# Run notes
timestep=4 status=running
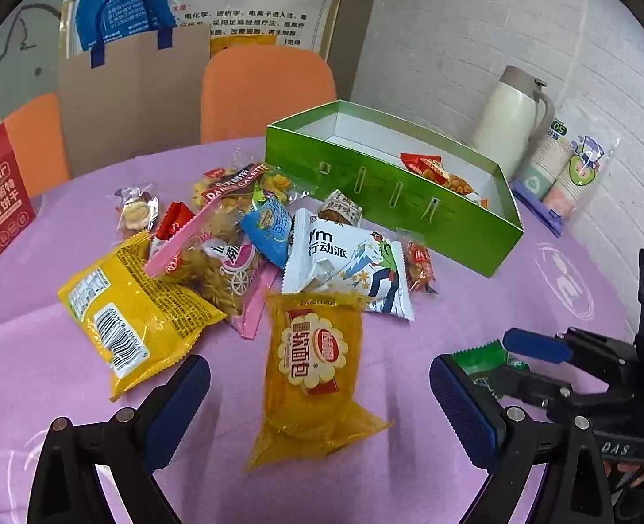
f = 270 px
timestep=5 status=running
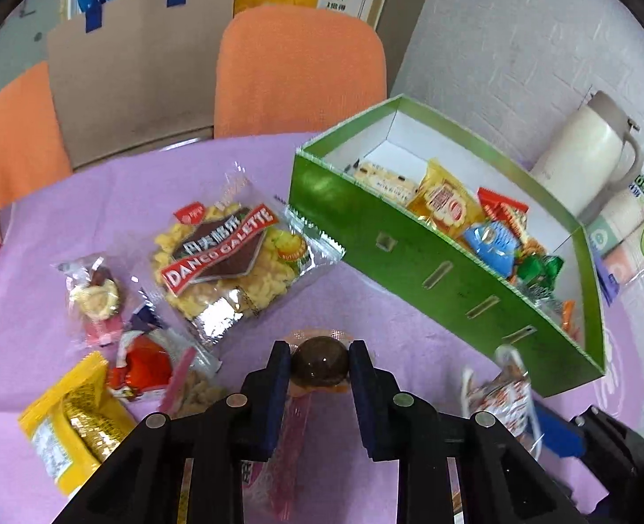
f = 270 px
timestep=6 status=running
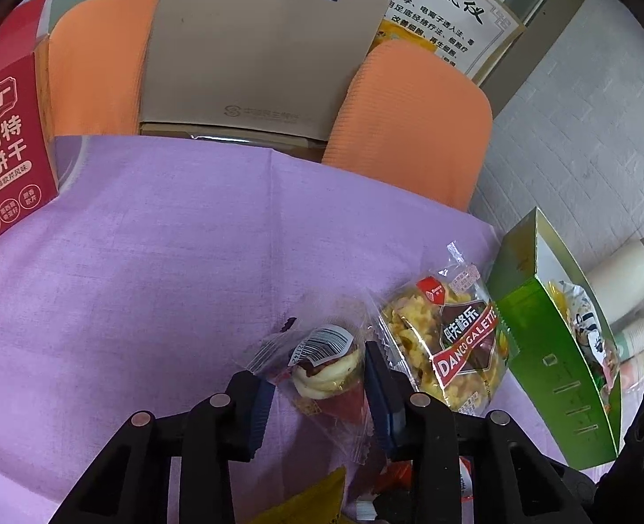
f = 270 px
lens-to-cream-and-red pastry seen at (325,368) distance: 99 mm
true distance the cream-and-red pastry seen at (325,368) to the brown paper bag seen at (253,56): 527 mm
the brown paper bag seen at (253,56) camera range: 389 mm
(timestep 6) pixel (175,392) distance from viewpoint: 97 mm
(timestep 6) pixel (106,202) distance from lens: 132 mm
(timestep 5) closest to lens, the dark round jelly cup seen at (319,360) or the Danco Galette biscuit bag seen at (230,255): The dark round jelly cup
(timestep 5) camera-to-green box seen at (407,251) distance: 156 mm
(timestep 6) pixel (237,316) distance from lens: 130 mm
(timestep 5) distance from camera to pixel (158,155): 234 mm
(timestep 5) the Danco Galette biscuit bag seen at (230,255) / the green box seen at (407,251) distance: 103 mm
